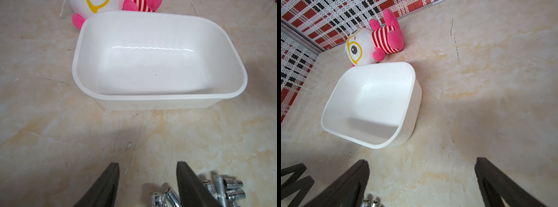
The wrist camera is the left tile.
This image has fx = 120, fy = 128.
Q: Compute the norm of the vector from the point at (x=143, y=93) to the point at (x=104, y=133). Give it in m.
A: 0.092 m
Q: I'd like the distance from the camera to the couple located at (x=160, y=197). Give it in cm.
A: 15.4 cm
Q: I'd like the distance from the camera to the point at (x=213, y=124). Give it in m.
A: 0.197 m
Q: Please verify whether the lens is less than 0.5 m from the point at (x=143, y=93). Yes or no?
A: yes
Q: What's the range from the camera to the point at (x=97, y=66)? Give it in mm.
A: 226 mm
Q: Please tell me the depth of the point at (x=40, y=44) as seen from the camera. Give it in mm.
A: 255 mm
